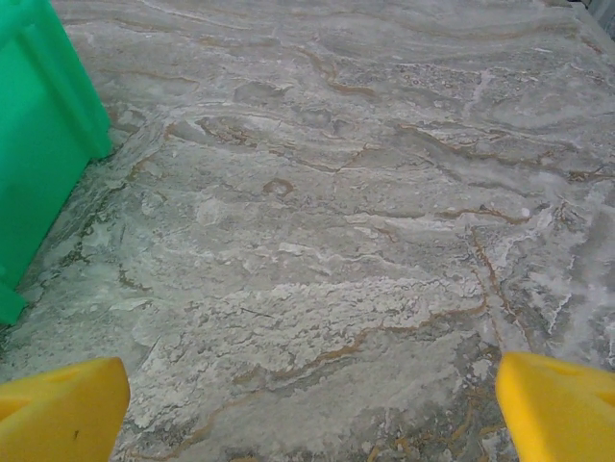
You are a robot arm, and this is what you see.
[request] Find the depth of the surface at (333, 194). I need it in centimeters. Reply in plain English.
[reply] Looks like 18.9cm.
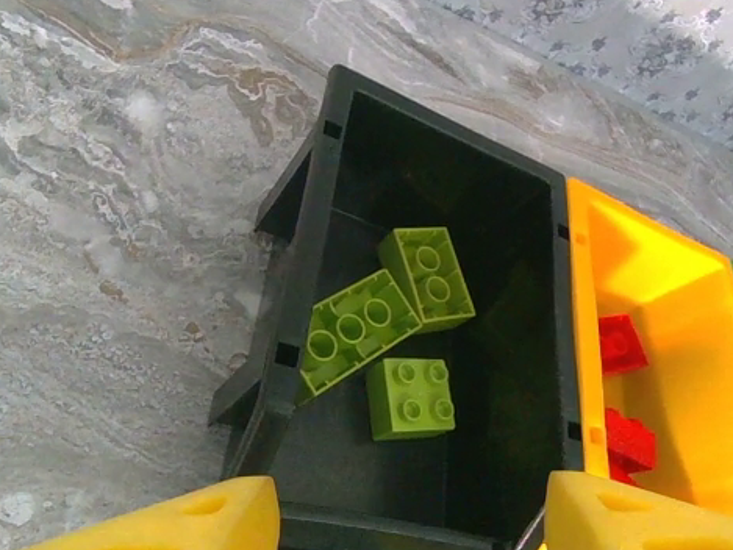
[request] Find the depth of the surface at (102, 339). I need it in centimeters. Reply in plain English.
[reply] Looks like 23.7cm.
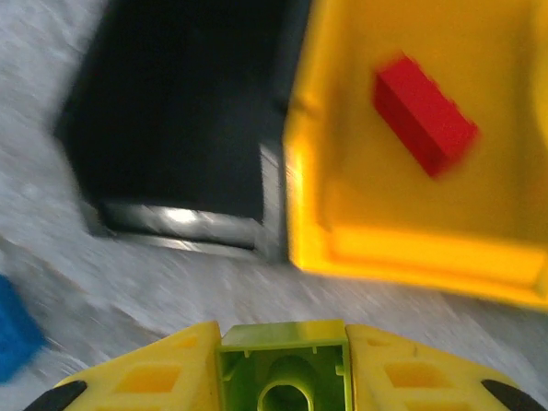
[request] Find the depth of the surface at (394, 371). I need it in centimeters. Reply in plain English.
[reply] Looks like 6.8cm.
